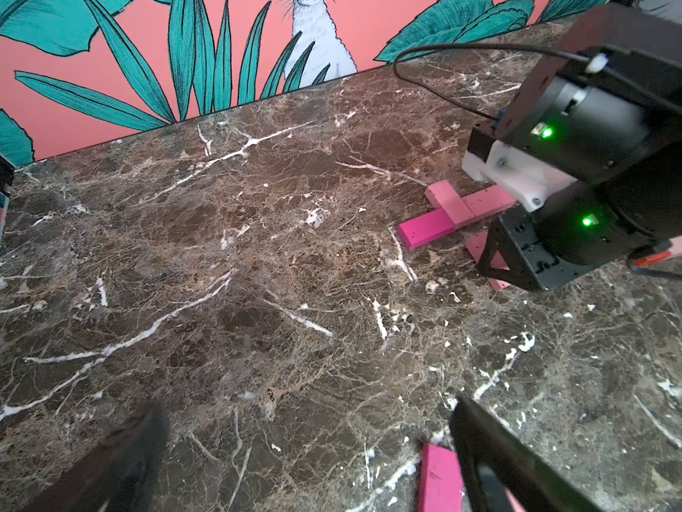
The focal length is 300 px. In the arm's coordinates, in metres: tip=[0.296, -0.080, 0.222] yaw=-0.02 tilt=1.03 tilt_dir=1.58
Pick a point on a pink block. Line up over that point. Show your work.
Pink block: at (431, 225)
Where the gripper would land: (320, 435)
Offset right in the picture ~ 0.139 m
Offset up in the picture ~ 0.200 m
Picture right, in the arm's axes = (cos(yaw), sin(yaw)) = (cos(-0.02), sin(-0.02)) = (1.000, -0.020)
Picture up, in the arm's axes = (-sin(yaw), cos(yaw)) = (0.020, 1.000)
Move = offset right * picture right + offset up * picture up = 0.139 * (1.000, -0.020) + 0.200 * (0.020, 1.000) = (0.143, 0.197) m
Goal = tip + move = (0.296, -0.080) + (0.143, 0.197) = (0.439, 0.117) m
Distance to move = sqrt(0.143**2 + 0.197**2) = 0.243 m
Lined up to begin with (within 0.02 m)? 0.243 >= 0.02, so no
